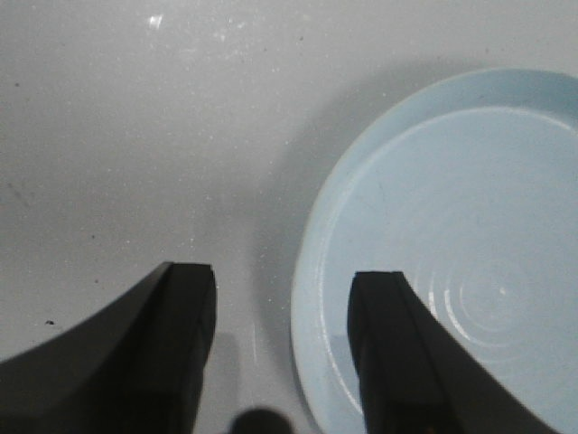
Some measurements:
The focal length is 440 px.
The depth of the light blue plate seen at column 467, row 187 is 19.0 centimetres.
